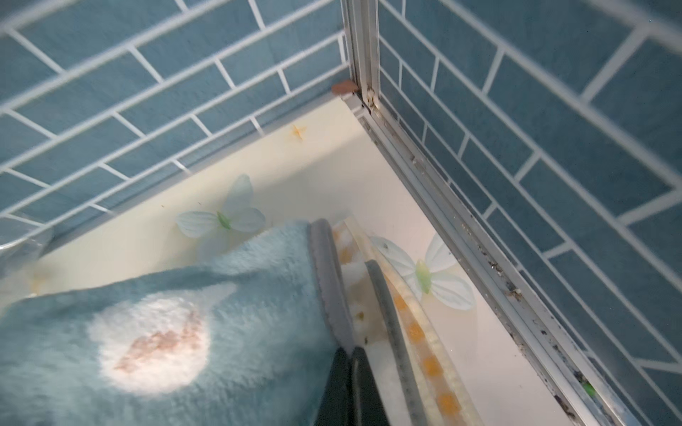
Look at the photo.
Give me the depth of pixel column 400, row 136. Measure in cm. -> 36.8 cm
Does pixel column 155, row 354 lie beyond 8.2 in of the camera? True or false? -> false
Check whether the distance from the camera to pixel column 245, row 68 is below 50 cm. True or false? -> true
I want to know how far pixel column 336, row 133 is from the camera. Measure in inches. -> 12.9 in
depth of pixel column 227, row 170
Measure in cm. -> 33.2 cm
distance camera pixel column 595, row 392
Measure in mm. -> 231 mm
